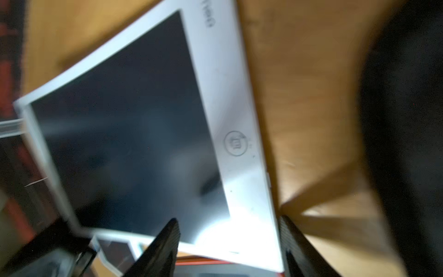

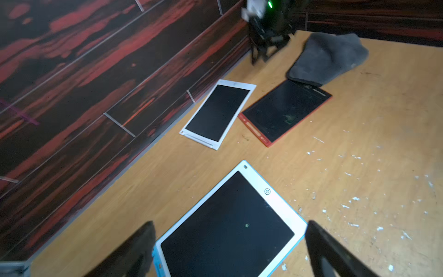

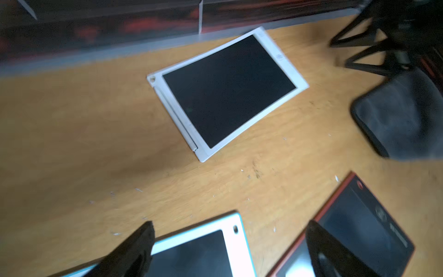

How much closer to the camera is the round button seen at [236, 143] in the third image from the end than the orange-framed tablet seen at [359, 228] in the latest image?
154 mm
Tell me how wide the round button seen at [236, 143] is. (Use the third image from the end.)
about 14 mm
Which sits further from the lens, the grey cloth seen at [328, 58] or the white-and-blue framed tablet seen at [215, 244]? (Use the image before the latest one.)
the grey cloth
